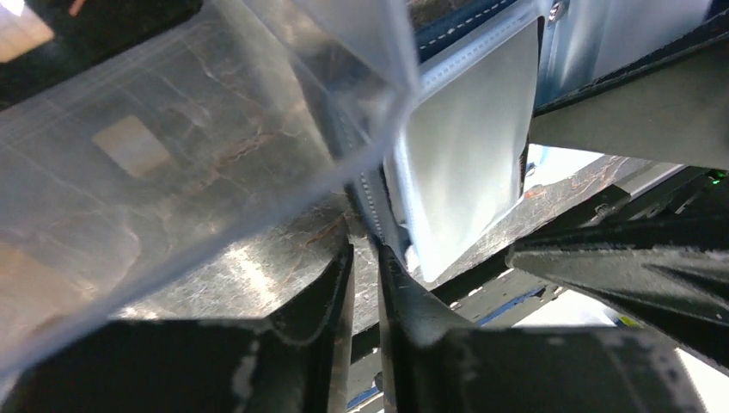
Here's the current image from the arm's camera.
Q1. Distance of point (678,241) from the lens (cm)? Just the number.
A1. 8.2

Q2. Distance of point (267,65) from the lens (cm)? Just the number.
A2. 8.8

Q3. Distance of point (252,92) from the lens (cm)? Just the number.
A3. 9.1

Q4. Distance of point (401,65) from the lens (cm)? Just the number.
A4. 10.6

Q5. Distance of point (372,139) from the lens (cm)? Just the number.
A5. 11.9

